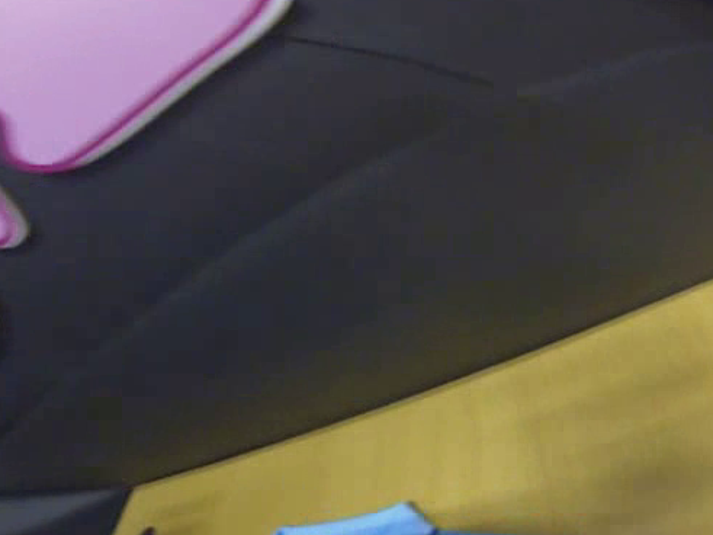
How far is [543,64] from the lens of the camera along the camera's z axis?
22.0 centimetres

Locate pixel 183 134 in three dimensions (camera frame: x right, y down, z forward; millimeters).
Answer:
(-90, -87, 234)

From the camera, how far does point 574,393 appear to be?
0.338m

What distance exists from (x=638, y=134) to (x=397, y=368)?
10.85 inches

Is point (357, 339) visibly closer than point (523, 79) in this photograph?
No

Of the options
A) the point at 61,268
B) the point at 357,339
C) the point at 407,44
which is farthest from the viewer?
the point at 357,339

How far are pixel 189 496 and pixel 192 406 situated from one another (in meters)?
0.326

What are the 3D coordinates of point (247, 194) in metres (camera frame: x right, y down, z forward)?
(-0.061, -0.050, 0.261)

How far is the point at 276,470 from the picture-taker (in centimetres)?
50.7

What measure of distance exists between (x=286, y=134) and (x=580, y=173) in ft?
0.571

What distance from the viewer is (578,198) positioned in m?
0.274

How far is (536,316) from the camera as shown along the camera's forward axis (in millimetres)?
346

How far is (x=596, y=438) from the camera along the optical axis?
287mm

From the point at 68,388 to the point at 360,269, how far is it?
27.5 cm

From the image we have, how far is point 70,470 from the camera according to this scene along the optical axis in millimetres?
421

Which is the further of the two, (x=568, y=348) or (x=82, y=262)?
(x=568, y=348)

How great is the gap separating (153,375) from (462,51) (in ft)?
1.127

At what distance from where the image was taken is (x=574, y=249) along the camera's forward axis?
0.990 feet

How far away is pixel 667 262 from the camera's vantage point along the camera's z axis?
31.4cm

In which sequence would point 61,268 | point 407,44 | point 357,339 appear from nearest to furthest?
point 407,44 < point 61,268 < point 357,339

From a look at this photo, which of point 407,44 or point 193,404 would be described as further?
point 193,404

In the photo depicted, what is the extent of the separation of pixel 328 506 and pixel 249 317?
0.807 ft

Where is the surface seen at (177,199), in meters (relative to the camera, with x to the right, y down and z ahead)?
(-0.101, -0.049, 0.256)
